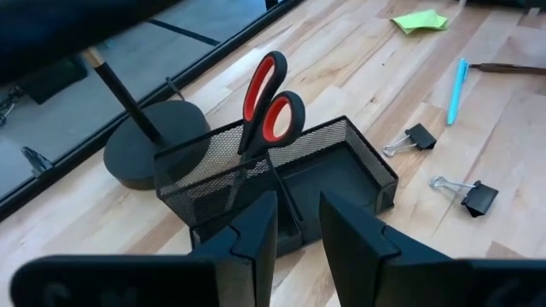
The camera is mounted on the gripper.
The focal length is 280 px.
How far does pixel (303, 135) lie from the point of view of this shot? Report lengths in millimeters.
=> Roughly 317 millimeters
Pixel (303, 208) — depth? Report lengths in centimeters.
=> Roughly 30.9 centimeters
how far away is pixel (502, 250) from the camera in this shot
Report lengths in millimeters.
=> Roughly 248 millimeters
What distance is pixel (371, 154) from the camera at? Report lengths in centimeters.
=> Roughly 28.9 centimeters
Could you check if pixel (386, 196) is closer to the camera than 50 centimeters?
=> Yes
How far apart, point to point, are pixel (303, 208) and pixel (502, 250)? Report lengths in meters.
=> Roughly 0.188 meters
